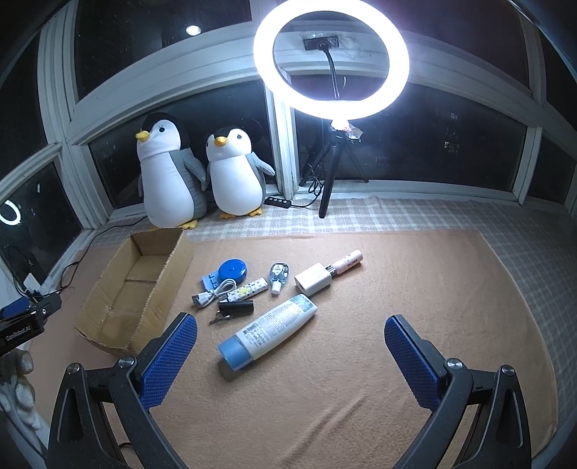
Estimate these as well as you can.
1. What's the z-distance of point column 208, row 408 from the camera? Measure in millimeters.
214
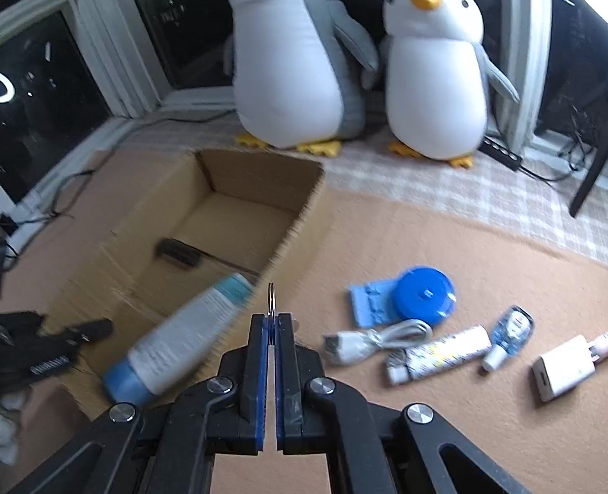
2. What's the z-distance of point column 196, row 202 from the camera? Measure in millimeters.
344
